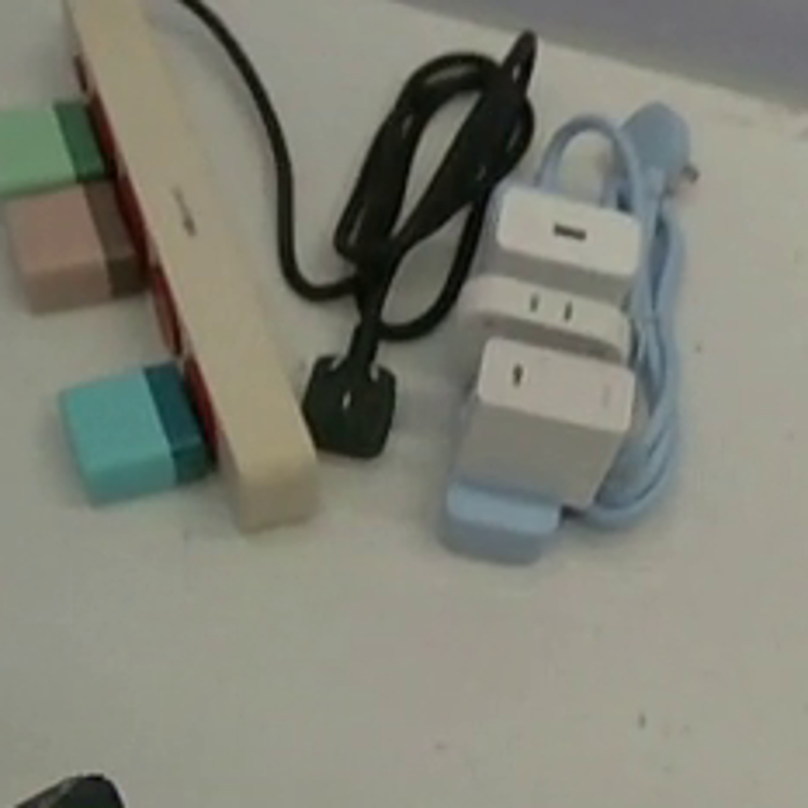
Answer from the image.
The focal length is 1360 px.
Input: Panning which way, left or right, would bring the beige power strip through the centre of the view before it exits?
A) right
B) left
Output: B
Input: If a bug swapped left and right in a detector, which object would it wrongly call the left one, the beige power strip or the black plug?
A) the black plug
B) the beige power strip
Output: A
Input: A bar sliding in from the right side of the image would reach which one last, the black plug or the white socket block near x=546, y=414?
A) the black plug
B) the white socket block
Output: A
